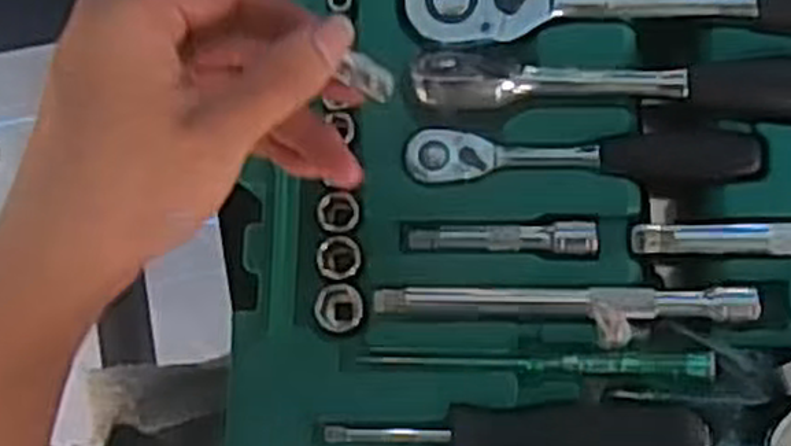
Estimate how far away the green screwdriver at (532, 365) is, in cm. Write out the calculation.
Edges: (362, 363), (716, 363)
True size parallel to the image plane ≈ 14.1 cm
Apparent size = 716 − 362 = 354 px
Focal length ≈ 1030 px
Depth = focal length × true size / apparent size = 1030 × 14.1 / 354 = 41.0 cm
